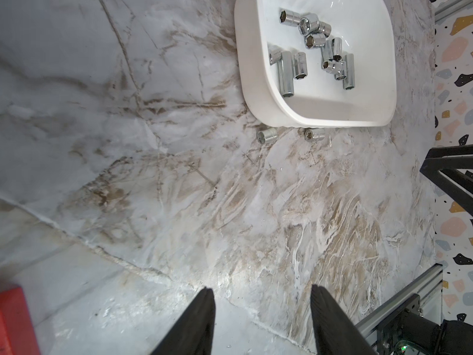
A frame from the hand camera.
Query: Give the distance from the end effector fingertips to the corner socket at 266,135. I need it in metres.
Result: I estimate 0.168 m.
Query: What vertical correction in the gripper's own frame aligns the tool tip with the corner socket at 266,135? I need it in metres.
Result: Move 0.032 m up.
